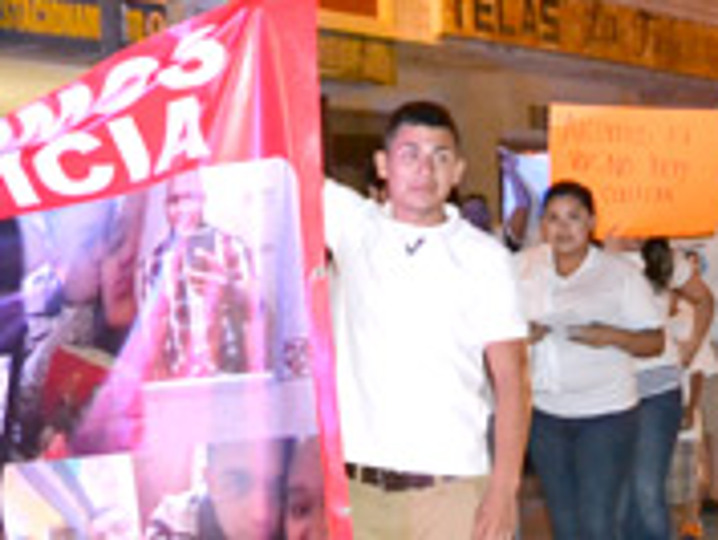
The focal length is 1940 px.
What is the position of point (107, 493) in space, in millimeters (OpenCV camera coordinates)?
(-578, 512, 4422)

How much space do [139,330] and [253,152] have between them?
0.48m

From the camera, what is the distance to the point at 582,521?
653 centimetres

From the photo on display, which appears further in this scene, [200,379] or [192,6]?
[192,6]

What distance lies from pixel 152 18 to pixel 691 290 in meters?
11.1

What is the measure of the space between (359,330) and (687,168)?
3.75 m

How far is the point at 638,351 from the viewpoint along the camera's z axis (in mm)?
6477

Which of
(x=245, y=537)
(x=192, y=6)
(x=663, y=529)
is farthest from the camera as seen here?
(x=192, y=6)

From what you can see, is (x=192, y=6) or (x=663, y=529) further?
(x=192, y=6)

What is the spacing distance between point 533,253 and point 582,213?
1.03 ft

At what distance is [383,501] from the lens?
4704 millimetres

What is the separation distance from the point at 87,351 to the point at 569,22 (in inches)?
855

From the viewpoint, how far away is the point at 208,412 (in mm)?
4349

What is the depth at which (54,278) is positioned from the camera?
4522 mm

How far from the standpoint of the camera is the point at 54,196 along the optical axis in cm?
454

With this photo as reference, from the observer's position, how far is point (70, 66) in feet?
59.2

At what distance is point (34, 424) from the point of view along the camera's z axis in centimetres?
450

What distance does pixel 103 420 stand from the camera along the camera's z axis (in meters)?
4.42

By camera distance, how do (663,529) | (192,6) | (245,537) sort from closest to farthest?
(245,537) < (663,529) < (192,6)

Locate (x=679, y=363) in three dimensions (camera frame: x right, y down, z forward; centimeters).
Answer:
(131, 38, 799)

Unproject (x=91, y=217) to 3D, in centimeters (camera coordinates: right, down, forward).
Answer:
(-62, -12, 449)

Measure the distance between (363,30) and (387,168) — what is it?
56.8 feet
